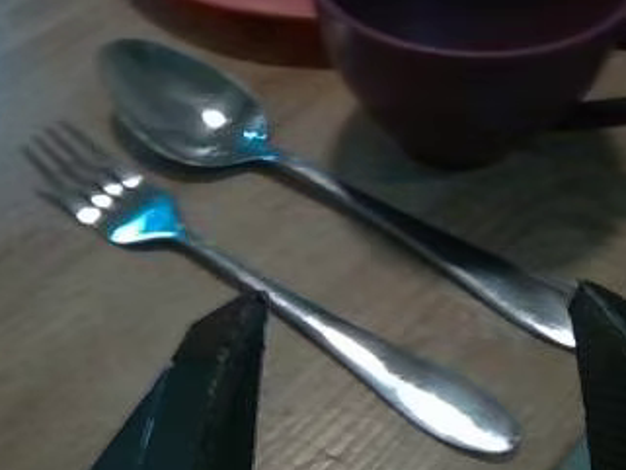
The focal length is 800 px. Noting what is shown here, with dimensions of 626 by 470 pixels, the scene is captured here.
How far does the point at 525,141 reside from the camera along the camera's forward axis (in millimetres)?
260

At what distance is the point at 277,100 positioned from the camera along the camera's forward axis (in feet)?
1.00

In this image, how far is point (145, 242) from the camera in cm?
26.7

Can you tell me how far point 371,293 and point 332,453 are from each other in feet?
0.17

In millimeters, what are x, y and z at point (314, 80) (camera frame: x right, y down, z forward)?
(1, -60, 310)

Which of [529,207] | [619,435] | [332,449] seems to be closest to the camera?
[619,435]

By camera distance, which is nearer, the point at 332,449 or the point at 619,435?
the point at 619,435

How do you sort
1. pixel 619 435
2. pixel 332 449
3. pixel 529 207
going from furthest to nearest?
1. pixel 529 207
2. pixel 332 449
3. pixel 619 435

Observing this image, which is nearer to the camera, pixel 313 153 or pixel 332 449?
pixel 332 449

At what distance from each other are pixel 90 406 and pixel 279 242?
0.251 feet

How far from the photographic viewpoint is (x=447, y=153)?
0.26 metres

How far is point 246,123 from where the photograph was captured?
0.29m

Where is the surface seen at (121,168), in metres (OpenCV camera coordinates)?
(-0.067, -0.023, 0.284)

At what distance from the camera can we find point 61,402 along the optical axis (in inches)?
9.02

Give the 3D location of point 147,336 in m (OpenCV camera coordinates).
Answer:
(-0.049, 0.030, 0.242)

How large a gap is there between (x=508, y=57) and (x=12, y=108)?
0.19m

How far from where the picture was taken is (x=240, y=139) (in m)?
0.28

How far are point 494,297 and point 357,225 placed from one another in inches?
2.04

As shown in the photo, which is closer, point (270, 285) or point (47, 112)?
point (270, 285)

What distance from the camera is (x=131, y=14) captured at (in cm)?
34.3

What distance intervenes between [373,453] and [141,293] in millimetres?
88

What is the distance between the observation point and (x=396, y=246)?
0.26m
